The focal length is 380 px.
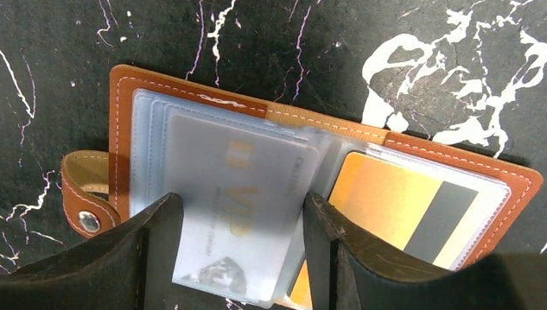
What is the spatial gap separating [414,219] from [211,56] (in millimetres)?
98

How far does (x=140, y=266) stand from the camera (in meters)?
0.097

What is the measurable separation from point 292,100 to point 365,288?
0.079m

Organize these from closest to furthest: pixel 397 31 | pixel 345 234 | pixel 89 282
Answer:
pixel 89 282
pixel 345 234
pixel 397 31

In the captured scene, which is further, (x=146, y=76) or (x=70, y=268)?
(x=146, y=76)

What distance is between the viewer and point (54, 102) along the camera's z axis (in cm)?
14.4

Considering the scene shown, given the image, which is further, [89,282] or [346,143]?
[346,143]

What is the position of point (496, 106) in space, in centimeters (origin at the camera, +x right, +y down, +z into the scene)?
(7.5, -1.6, 12.8)

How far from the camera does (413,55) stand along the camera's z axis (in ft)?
0.400

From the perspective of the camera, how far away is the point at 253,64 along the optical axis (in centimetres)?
12.8

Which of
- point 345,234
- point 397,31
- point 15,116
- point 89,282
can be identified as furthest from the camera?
point 15,116

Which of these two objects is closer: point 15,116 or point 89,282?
point 89,282

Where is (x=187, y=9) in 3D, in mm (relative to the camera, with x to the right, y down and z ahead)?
(-28, -47, 121)

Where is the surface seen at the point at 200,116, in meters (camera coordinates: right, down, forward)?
(-0.026, -0.014, 0.133)

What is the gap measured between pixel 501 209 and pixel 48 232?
0.204 m

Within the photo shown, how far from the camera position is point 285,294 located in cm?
17.5

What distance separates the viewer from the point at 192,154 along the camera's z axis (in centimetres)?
14.0

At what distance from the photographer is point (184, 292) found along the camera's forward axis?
19.6 cm

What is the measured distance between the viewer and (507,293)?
36 millimetres

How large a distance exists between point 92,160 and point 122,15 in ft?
0.191

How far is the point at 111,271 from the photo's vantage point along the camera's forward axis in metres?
0.078

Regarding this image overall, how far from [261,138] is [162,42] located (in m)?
0.047
